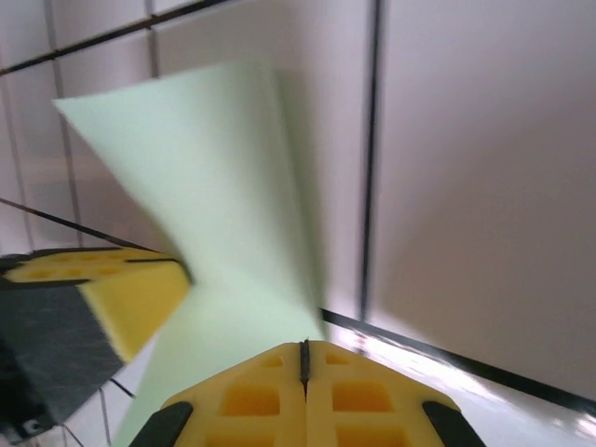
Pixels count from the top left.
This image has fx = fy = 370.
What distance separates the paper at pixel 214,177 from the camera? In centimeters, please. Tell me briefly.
The paper at pixel 214,177 has a depth from the camera of 13.6 centimeters.
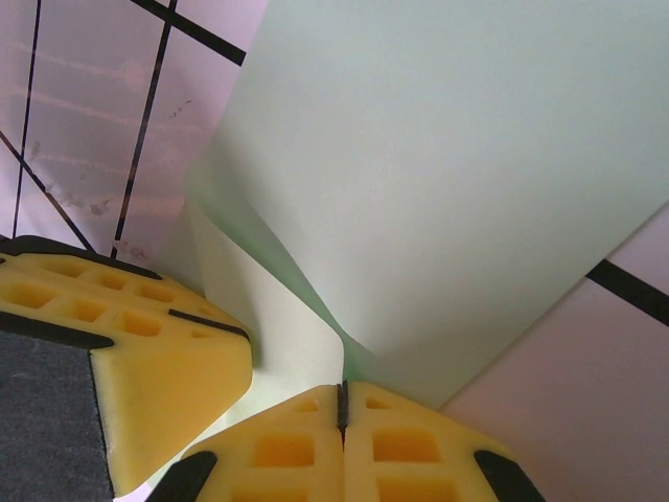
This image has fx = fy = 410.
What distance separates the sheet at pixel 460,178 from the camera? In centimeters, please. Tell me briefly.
The sheet at pixel 460,178 has a depth from the camera of 8.0 centimeters.
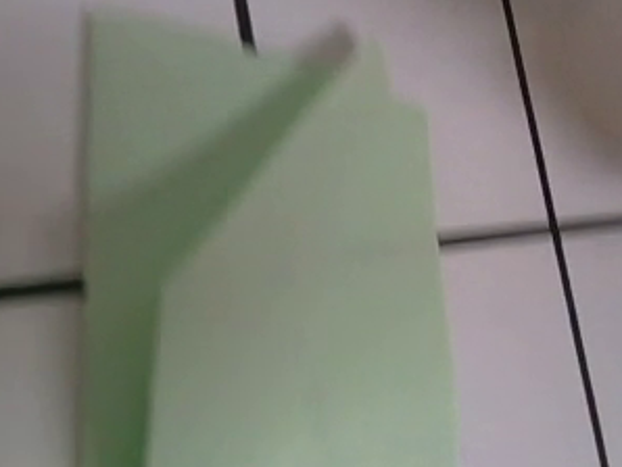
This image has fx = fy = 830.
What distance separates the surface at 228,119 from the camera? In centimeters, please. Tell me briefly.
The surface at 228,119 has a depth from the camera of 18.7 centimeters.
